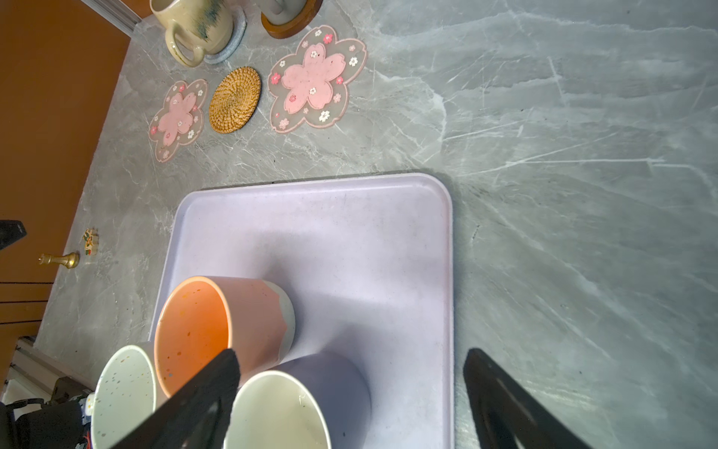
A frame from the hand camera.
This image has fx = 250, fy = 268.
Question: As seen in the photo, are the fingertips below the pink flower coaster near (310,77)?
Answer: Yes.

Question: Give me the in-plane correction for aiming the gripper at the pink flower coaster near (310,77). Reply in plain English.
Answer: 2.3 inches to the left and 3.8 inches up should do it.

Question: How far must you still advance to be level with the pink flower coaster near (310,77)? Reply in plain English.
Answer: Roughly 12.8 inches.

